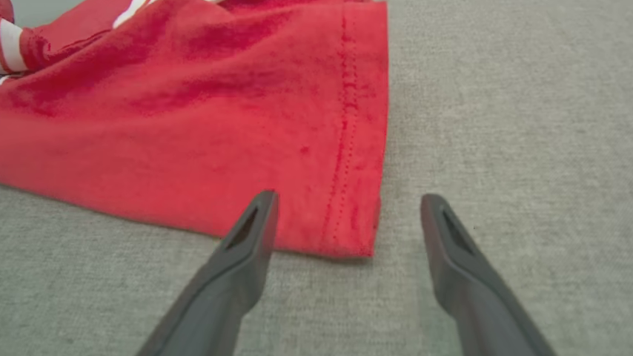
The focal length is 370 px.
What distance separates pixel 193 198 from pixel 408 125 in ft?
0.293

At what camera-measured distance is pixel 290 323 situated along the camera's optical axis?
0.106 meters

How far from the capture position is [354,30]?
13.2 centimetres

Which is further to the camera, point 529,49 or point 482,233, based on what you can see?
point 529,49

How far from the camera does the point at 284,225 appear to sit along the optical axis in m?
0.120

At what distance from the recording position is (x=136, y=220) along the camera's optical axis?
14.3 cm

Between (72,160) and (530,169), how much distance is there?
7.11 inches

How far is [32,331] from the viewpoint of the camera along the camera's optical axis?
12.0 cm

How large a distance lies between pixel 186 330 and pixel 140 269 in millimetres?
70

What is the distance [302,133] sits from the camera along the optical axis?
134 millimetres

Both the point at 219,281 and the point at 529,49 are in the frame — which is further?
the point at 529,49

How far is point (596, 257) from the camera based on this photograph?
10.1cm

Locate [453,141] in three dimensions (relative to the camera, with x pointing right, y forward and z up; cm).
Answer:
(5.5, 14.1, 1.5)

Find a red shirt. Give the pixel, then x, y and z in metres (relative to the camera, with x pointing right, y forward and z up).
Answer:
(176, 105), at (-0.057, 0.156, 0.030)

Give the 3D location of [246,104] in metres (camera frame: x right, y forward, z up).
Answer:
(-0.027, 0.144, 0.028)

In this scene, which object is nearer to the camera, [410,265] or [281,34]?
[410,265]

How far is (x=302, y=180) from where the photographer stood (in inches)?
4.95

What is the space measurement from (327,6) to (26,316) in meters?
0.149
